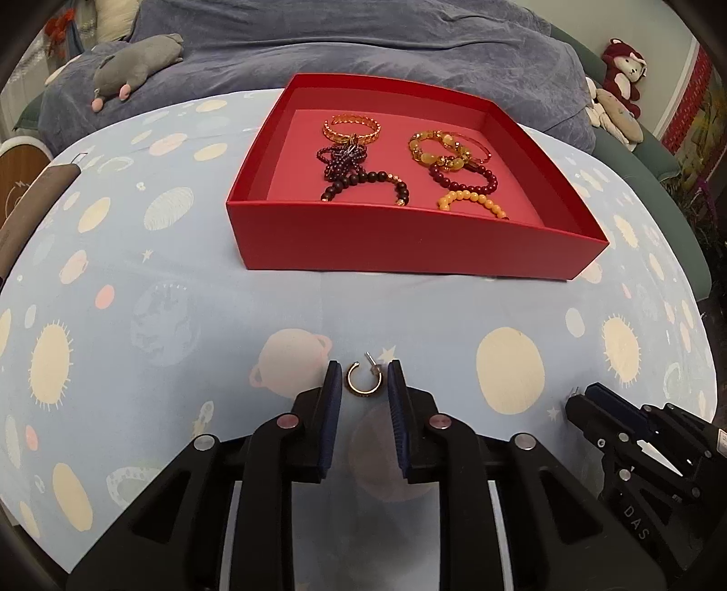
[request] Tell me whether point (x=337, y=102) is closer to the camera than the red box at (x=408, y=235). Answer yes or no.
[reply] No
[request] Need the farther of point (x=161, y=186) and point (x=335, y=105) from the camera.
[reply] Point (x=335, y=105)
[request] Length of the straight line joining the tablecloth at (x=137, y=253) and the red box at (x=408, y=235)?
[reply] 0.182 m
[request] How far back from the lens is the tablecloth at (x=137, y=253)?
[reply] 0.147 m
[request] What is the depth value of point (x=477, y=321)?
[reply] 0.155 m
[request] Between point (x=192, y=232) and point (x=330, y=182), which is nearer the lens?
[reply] Point (x=192, y=232)
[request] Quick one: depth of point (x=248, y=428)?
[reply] 0.110 m
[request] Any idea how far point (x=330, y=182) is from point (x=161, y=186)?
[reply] 0.153 m
